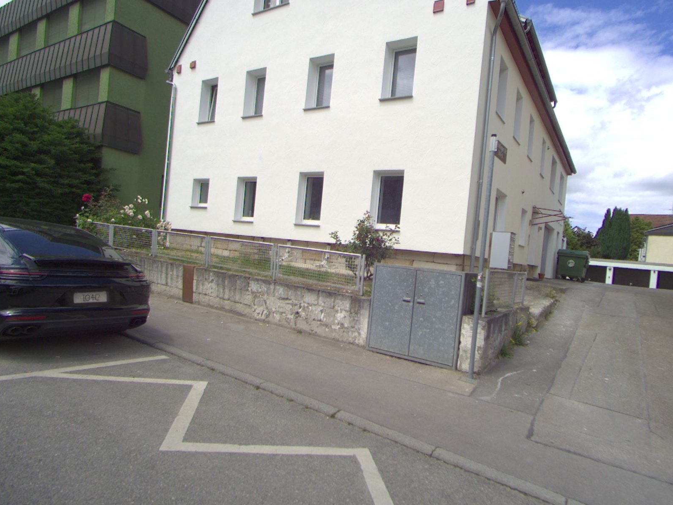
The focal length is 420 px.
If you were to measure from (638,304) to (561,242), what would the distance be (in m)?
10.6

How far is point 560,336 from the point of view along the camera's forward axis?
7.19 metres

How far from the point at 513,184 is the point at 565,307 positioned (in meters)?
3.28

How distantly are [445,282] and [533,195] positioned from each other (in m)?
9.17

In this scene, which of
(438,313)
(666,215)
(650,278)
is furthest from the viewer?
(666,215)

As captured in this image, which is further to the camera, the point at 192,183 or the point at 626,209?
the point at 626,209

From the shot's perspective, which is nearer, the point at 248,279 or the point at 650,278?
the point at 248,279

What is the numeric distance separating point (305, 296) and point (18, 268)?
12.0ft

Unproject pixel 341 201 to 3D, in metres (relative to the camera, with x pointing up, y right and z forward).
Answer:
(1.14, 0.12, 9.68)

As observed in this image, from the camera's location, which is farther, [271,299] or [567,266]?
[567,266]

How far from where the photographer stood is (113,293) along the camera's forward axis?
4.98 m

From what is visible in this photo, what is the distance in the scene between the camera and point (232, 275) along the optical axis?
7.80 meters

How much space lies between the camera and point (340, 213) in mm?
9686

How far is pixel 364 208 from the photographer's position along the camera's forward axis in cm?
934

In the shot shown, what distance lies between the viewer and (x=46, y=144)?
14.1 meters

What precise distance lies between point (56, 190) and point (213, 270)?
360 inches

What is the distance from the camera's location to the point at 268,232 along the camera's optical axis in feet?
36.0

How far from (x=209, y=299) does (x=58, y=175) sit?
32.3 ft

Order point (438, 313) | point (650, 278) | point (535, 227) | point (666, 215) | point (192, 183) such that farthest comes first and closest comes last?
point (666, 215) > point (650, 278) > point (535, 227) > point (192, 183) > point (438, 313)

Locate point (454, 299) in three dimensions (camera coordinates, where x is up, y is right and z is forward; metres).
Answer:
(-0.59, 1.56, 5.40)

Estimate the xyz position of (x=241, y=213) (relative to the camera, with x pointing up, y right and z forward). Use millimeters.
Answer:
(1050, -2658, 11872)

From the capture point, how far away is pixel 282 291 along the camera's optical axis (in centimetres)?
713

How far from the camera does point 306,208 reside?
1062 cm
